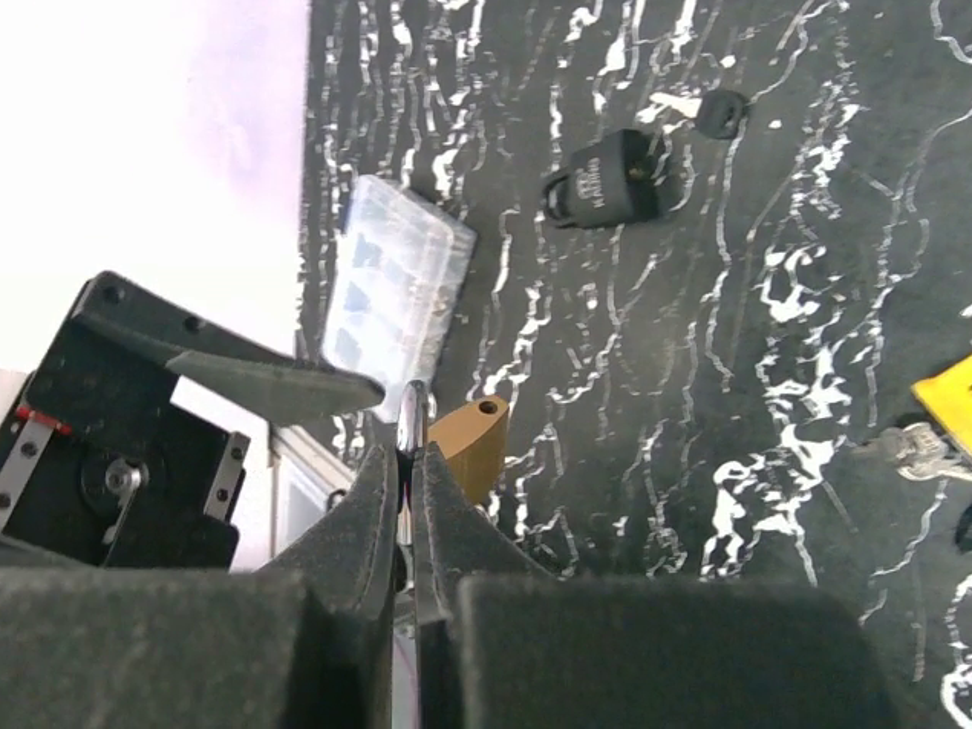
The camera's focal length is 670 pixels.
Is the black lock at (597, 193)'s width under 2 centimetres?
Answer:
No
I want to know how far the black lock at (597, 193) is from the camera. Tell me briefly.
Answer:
The depth of the black lock at (597, 193) is 17.0 inches.
